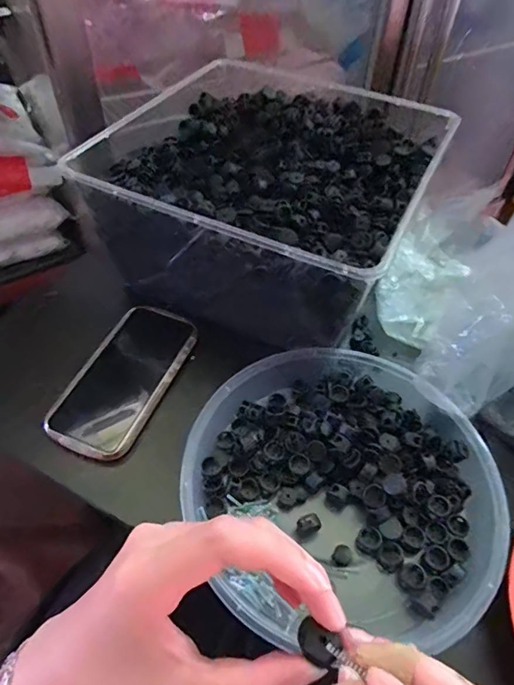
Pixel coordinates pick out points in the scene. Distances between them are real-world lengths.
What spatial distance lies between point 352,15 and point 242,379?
0.995 meters

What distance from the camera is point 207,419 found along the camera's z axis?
1.231 feet

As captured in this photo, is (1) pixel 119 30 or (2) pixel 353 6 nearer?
(1) pixel 119 30

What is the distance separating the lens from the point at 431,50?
2.667ft

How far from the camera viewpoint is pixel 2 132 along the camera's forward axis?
76.8 cm

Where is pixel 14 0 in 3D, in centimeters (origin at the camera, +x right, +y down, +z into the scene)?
(-36.7, -51.6, 69.5)

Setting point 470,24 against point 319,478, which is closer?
point 319,478

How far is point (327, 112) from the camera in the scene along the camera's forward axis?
0.517 metres

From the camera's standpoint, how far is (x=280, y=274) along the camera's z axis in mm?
377

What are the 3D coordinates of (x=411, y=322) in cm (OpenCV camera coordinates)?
(15.8, -2.0, 47.0)

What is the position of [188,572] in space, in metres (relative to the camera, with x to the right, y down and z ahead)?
(-0.025, 0.085, 0.171)

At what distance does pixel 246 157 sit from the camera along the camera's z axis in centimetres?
48.9

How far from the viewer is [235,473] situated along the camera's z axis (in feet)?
1.207

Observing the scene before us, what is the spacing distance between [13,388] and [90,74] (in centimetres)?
43.7

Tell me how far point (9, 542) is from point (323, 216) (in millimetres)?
656

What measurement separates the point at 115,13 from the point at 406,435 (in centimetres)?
82.9

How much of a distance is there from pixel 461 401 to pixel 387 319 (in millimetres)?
117

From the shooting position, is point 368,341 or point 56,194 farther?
point 56,194

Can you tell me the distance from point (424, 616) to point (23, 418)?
573 mm

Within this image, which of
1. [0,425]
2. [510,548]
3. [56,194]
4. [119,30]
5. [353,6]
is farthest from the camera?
[353,6]

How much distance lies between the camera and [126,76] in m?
0.844

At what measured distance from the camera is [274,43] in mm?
960

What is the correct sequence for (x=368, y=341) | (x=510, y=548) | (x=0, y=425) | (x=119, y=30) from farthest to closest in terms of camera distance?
1. (x=119, y=30)
2. (x=0, y=425)
3. (x=368, y=341)
4. (x=510, y=548)
